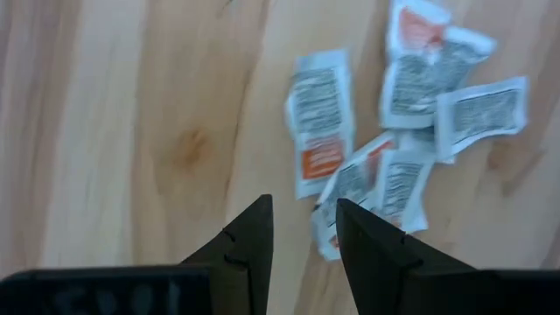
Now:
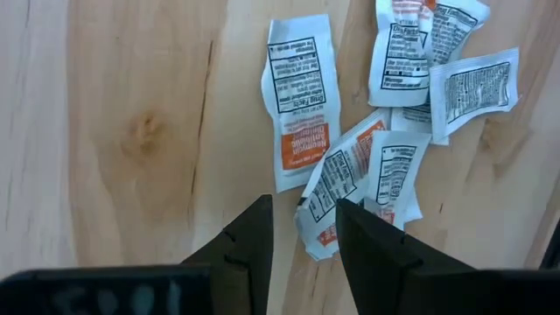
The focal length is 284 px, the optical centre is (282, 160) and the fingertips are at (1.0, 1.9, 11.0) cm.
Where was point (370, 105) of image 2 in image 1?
[381, 127]
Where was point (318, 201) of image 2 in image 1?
[331, 208]
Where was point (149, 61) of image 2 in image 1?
[198, 86]
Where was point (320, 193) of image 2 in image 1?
[333, 202]
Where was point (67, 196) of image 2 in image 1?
[129, 196]
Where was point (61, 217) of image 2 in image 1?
[123, 213]
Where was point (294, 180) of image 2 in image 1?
[310, 189]
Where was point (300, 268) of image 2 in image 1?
[313, 268]
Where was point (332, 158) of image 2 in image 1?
[345, 171]
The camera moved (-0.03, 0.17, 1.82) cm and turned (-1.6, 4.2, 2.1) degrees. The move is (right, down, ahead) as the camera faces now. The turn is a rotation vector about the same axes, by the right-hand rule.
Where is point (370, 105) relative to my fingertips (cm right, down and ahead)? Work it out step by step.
Same point in image 1: (381, 127)
Lens distortion: small
Corrected for the turn = (381, 127) rotated by (1.6, -4.2, -2.1) degrees = (357, 117)
Disparity in x = 357 - 370 = -13 px
Pixels from centre = 357 - 282 = 75 px
Depth = (focal length × move right - pixels from centre × move ahead) / disparity = (284 × (-0.03) - 75 × 1.82) / (-13) = (-8.52 - 136.5) / (-13) = -145.02 / (-13) = 11.2 cm
Right of the camera = (x - centre x) × depth / focal length = (370 - 282) × 11.2 / 284 = 3.5 cm
Down from the camera = (y - centre y) × depth / focal length = (105 - 160) × 11.2 / 284 = -2.2 cm
From the fingertips = (right, down, depth) - fingertips = (3.5, -2.2, 11.2) - (1.0, 1.9, 11.0) = (2.5, -4.1, 0.2) cm
If I closed now, would that point be between the fingertips? no
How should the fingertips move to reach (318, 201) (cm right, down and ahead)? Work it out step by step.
Same point in image 1: (331, 208)
Lens distortion: small
Corrected for the turn = (331, 208) rotated by (1.6, -4.2, -2.1) degrees = (311, 198)
Disparity in x = 311 - 318 = -7 px, too small to triangulate
Depth ≈ 12.1 cm
Right of the camera = (x - centre x) × depth / focal length = (318 - 282) × 12.1 / 284 = 1.5 cm
Down from the camera = (y - centre y) × depth / focal length = (201 - 160) × 12.1 / 284 = 1.7 cm
From the fingertips = (right, down, depth) - fingertips = (1.5, 1.7, 12.1) - (1.0, 1.9, 11.0) = (0.5, -0.2, 1.1) cm
If I closed now, would that point be between the fingertips? maybe
